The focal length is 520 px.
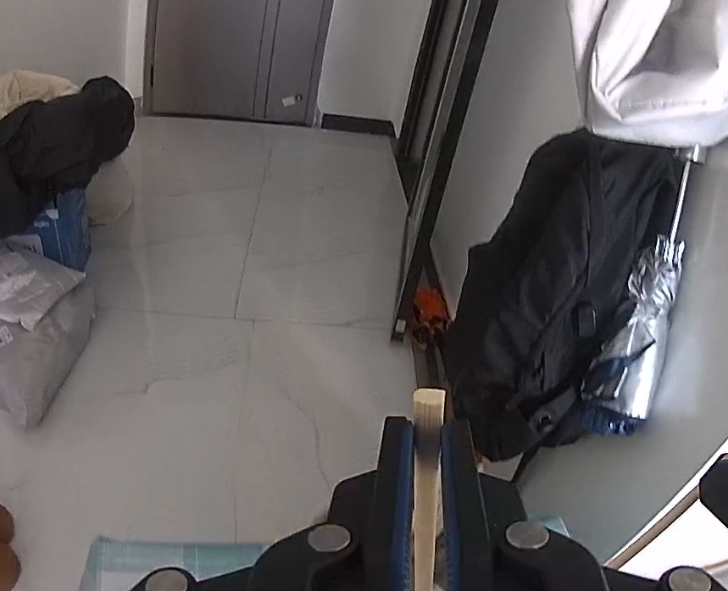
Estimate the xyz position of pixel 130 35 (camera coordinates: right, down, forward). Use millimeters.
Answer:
(-1091, -1173, 2005)

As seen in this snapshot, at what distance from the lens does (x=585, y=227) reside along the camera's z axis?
471 mm

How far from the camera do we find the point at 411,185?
1.984 metres

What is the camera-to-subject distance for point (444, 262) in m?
1.358

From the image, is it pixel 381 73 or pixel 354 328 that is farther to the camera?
pixel 381 73

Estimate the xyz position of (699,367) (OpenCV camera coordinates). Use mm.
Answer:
(340, 73, 450)

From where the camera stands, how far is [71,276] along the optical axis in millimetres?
1097

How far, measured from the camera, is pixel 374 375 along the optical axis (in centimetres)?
118.9

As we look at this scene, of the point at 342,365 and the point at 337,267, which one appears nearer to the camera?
the point at 342,365

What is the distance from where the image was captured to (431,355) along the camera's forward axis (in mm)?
1217

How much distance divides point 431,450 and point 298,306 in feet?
4.075

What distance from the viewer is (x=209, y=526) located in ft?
2.719

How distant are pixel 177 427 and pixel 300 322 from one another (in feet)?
1.408

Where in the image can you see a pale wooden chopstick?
[427, 494]

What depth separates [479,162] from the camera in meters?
1.104

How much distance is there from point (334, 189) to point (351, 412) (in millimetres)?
1049

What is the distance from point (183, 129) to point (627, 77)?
2.132 metres

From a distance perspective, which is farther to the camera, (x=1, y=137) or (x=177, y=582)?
(x=1, y=137)
